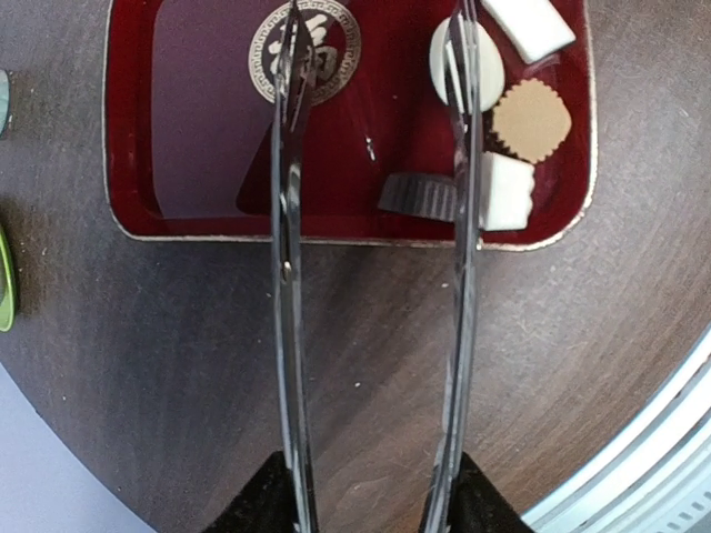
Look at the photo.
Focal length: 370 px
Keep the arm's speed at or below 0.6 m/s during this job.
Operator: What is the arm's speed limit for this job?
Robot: 0.6 m/s
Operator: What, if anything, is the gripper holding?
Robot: Nothing
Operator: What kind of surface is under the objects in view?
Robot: A dark wood-look surface
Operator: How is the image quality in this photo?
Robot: Fairly clear, slightly grainy
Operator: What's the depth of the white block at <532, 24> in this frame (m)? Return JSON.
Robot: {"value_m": 0.105}
